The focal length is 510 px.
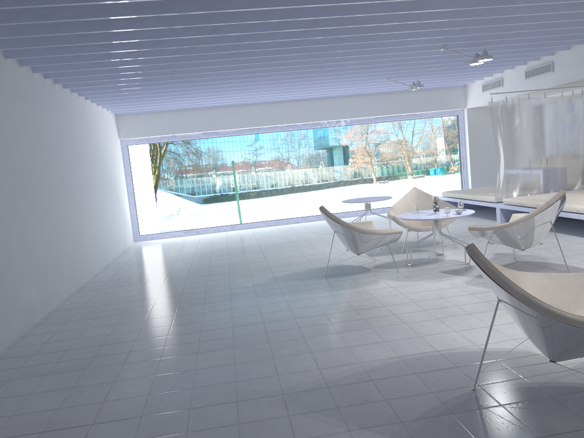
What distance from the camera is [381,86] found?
9.45m

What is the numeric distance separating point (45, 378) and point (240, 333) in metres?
1.34

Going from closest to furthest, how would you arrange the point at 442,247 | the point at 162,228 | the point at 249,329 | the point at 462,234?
the point at 249,329 < the point at 442,247 < the point at 462,234 < the point at 162,228

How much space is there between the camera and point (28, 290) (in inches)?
182

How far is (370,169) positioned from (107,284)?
24.7ft

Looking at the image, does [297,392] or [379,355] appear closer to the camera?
[297,392]

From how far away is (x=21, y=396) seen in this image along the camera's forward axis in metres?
3.07

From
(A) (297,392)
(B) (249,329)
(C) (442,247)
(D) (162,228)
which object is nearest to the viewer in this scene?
(A) (297,392)

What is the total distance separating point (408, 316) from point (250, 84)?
504 cm

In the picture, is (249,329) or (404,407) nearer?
(404,407)

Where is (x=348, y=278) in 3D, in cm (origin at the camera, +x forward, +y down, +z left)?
(525, 61, -58)

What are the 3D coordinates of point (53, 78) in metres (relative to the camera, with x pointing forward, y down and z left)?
(6.05, -1.67, 2.85)

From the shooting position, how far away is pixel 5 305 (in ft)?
13.6

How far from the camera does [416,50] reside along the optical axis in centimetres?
627

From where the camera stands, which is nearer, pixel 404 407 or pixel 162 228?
pixel 404 407

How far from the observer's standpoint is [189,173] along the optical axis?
11.6m

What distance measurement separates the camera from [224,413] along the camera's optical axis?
2.59 m

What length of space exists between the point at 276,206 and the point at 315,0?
318 inches

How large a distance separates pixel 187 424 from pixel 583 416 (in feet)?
6.04

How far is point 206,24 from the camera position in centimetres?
424

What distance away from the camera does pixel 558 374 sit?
2.66 meters

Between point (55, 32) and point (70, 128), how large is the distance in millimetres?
2643

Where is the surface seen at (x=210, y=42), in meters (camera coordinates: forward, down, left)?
(4.92, -1.72, 0.80)
